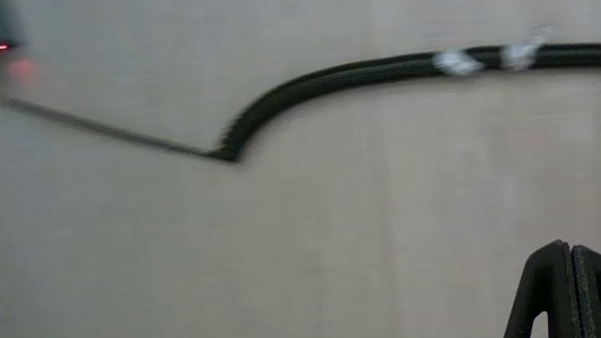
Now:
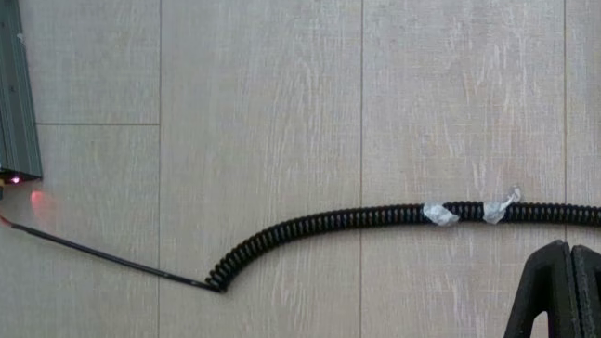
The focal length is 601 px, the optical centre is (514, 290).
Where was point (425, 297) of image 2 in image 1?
[450, 158]
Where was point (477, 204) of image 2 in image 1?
[501, 49]
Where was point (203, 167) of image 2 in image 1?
[191, 21]
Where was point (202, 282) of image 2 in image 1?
[214, 152]
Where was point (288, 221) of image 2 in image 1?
[293, 80]
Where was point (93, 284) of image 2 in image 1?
[102, 161]
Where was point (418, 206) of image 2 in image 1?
[434, 55]
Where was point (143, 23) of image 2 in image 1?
out of view
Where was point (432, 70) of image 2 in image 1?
out of view
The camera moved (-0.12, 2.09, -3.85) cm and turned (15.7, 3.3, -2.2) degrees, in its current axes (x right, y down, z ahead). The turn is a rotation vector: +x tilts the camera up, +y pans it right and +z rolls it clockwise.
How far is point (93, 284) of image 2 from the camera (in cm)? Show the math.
In image 1: (102, 161)
Lens distortion: small
Without the rotation = (102, 161) rotated by (-15.7, -3.3, 2.2) degrees = (62, 309)
Disparity in x = 62 - 93 = -31 px
Pixels from centre = 62 - 514 = -452 px
Depth = (focal length · move right - pixels from centre · move ahead) / disparity = (601 · (-0.12) - (-452) · (-3.85)) / (-31) = (-72.12 - 1740.2) / (-31) = -1812.32 / (-31) = 58.5 cm
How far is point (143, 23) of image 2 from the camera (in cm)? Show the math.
In image 1: out of view, so can't triangulate
Depth by eye ≈ 59.3 cm
